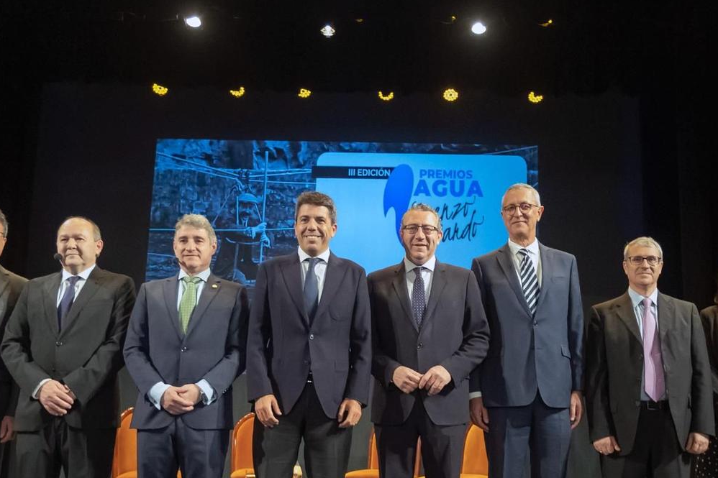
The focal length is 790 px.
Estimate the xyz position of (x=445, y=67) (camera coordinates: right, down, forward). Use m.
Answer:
(0.85, -1.65, 7.76)

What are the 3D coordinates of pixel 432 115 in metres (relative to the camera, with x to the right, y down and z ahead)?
(0.77, -1.27, 8.30)

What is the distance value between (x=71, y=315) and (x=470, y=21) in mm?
4908

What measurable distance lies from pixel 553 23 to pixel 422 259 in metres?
4.55

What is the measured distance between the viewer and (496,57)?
304 inches

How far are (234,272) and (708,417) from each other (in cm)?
530

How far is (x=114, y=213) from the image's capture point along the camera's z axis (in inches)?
322

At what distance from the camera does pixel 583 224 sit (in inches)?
317

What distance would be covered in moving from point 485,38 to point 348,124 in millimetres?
1671

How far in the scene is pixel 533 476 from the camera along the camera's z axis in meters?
3.35

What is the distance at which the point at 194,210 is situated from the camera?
8034mm

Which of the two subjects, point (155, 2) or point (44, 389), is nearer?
point (44, 389)

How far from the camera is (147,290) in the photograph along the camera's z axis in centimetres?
324

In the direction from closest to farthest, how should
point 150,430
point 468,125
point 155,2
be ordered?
1. point 150,430
2. point 155,2
3. point 468,125

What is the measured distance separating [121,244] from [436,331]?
557 centimetres

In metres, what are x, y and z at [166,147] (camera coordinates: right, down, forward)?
(-1.98, -0.93, 8.29)

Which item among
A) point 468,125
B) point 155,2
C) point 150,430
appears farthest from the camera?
point 468,125

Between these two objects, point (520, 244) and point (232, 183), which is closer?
point (520, 244)

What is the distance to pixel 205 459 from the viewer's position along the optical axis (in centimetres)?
308

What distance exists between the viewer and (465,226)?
25.3 feet

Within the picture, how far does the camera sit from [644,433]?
3.31m

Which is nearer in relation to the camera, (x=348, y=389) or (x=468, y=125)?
(x=348, y=389)

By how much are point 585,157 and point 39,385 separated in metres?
6.38
